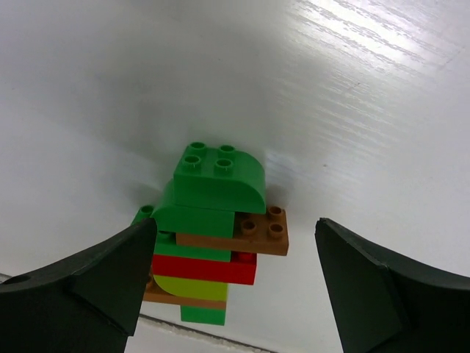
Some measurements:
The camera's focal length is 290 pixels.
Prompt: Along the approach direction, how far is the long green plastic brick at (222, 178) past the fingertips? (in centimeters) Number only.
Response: 1

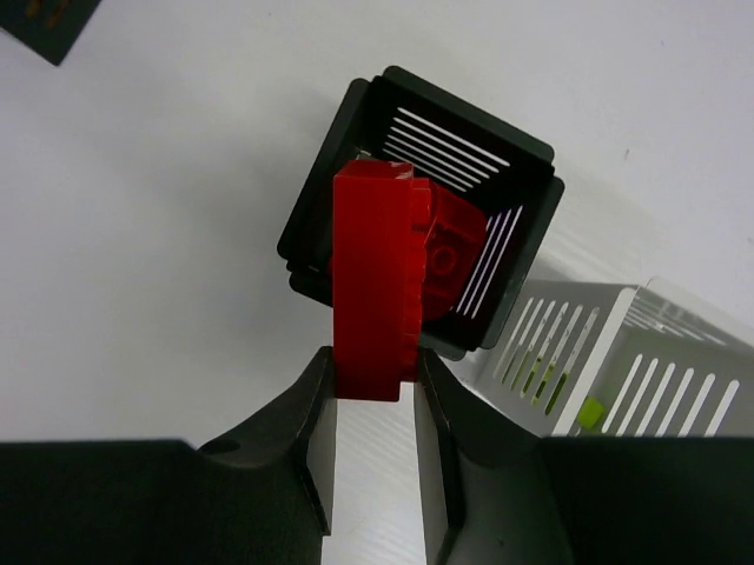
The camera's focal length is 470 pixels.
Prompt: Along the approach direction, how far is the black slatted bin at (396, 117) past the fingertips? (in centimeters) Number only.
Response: 9

